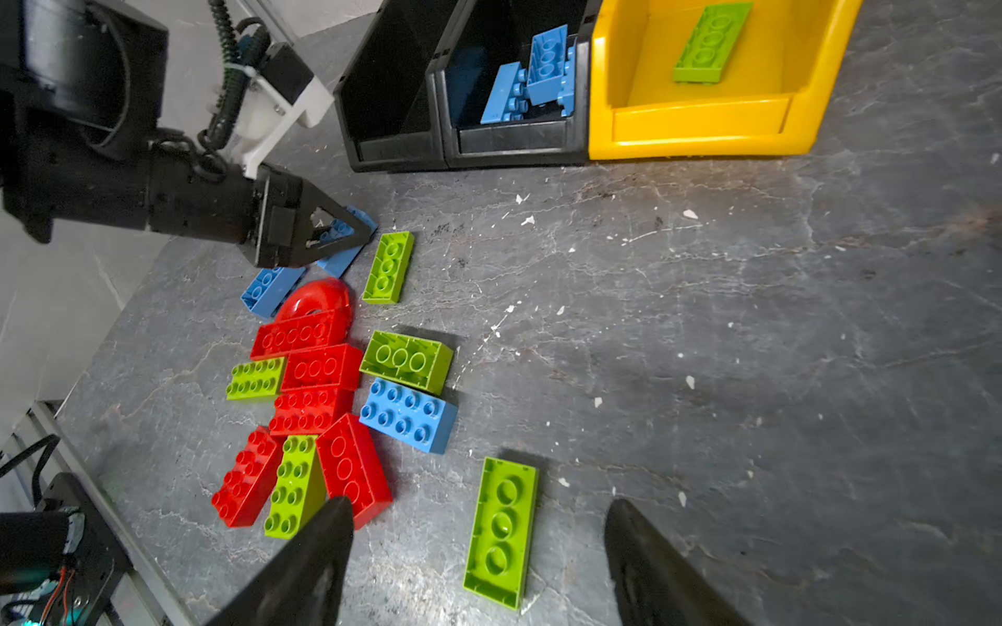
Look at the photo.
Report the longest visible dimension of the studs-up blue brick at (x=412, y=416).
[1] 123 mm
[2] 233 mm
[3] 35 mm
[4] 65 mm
4

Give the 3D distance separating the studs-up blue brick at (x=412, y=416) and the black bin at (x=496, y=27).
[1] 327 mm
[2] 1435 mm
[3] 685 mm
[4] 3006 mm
1

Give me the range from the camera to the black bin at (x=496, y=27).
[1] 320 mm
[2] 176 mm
1

